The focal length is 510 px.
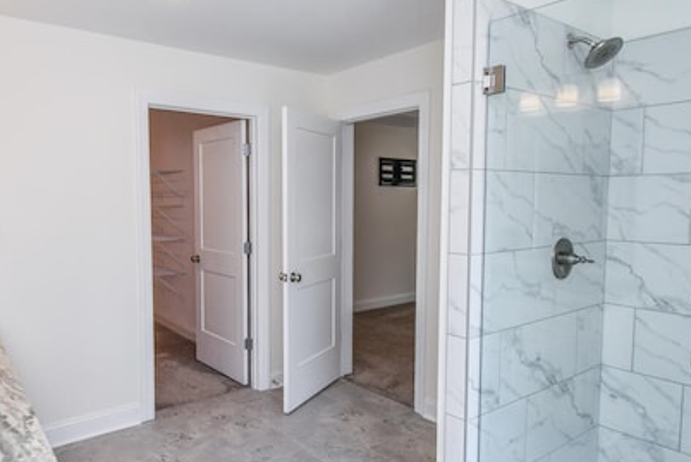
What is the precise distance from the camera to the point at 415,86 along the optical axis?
10.7 feet

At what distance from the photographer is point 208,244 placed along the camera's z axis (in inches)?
157

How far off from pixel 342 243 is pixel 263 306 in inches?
30.4

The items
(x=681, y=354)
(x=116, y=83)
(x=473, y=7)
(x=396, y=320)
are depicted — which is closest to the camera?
(x=473, y=7)

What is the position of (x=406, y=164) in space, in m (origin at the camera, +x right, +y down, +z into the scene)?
(0.75, -0.85, 6.46)

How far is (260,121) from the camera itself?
137 inches

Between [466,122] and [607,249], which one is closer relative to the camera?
[466,122]

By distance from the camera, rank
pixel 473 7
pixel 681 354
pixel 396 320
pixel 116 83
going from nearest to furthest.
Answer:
pixel 473 7
pixel 681 354
pixel 116 83
pixel 396 320

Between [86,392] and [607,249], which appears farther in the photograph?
[86,392]

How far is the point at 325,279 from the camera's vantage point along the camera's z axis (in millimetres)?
3583

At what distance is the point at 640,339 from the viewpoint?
2339 mm

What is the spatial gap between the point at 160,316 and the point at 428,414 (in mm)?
3213

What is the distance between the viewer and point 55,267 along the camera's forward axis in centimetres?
271

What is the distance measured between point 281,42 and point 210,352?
246 centimetres

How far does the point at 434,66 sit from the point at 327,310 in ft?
5.85

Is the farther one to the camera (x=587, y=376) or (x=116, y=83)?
(x=116, y=83)

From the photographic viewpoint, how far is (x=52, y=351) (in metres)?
2.72

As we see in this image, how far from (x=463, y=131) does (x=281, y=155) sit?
206 centimetres

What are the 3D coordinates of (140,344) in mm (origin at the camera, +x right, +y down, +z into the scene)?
(-1251, 685, 3028)

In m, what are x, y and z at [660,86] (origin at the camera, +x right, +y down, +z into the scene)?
(1.30, -0.60, 2.18)

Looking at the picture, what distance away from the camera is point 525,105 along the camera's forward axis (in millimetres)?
1921

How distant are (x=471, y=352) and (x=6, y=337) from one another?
2336 millimetres

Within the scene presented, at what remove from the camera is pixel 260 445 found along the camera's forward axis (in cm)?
284
